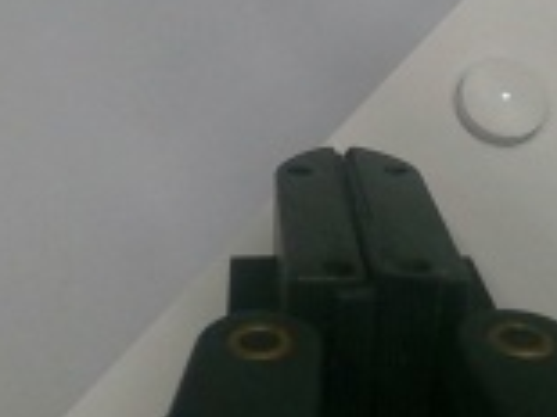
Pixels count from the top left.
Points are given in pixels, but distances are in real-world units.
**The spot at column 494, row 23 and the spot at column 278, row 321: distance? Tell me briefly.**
3 inches

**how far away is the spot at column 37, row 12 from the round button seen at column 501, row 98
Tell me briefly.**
Estimated: 4 inches.

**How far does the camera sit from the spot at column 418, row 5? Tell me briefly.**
Looks like 7 inches.

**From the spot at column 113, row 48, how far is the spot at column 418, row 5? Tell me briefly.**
Roughly 3 inches in a straight line.

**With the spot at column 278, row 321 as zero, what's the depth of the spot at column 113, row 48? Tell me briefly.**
3 inches farther.

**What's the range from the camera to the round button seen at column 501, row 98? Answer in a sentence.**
The round button seen at column 501, row 98 sits about 5 inches away.

